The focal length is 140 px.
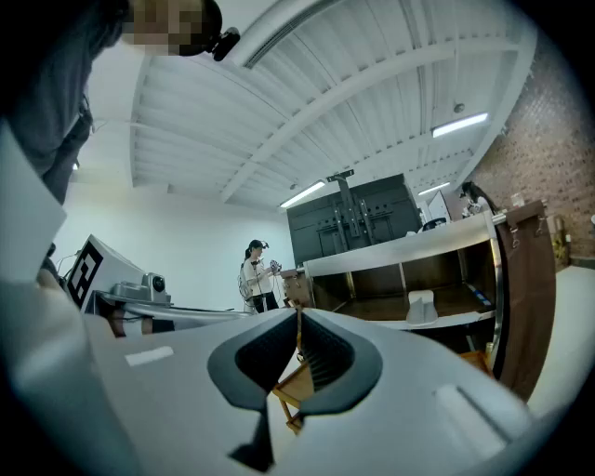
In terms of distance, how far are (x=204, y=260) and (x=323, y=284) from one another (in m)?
2.367

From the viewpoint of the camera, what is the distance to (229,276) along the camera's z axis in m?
2.480

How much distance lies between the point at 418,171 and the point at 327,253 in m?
4.363

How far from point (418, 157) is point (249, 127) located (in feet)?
12.603

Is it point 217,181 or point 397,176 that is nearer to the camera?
point 397,176

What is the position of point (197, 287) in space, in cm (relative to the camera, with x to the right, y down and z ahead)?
(-172.8, 85.1, 201.6)

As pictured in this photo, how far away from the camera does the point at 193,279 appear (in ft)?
6.616

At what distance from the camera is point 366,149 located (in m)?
2.366

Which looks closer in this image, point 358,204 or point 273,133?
point 358,204

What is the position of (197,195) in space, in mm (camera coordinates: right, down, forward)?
(-2056, -853, 2424)

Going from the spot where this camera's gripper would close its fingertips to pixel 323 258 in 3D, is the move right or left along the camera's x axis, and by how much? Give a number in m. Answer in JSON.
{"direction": "right", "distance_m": 0.117}

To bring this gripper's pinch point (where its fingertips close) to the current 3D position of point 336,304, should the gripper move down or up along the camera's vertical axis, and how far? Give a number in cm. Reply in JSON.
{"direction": "down", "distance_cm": 34.9}

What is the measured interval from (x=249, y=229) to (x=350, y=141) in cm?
271.8

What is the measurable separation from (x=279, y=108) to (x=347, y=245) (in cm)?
185.8

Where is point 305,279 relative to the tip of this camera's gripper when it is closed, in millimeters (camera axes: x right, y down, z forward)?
(40, 166, 616)

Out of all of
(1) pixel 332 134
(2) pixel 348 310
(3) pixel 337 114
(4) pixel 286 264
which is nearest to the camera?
(2) pixel 348 310

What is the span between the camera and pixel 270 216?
3660 mm

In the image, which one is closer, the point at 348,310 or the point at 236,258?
the point at 348,310

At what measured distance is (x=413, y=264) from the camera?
687mm

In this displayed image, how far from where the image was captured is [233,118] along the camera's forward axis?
1.388 m

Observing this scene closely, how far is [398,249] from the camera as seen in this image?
16.06 inches

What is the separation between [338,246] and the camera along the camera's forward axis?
45.65 inches

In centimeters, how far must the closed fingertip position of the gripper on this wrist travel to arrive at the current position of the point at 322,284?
67.9

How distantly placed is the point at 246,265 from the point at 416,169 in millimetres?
4840

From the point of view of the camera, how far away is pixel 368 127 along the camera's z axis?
73.10 inches

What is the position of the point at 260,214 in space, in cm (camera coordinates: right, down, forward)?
(-97.3, -59.6, 346.6)

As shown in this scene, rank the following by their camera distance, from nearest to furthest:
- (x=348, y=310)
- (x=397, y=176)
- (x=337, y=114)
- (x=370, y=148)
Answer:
1. (x=348, y=310)
2. (x=397, y=176)
3. (x=337, y=114)
4. (x=370, y=148)
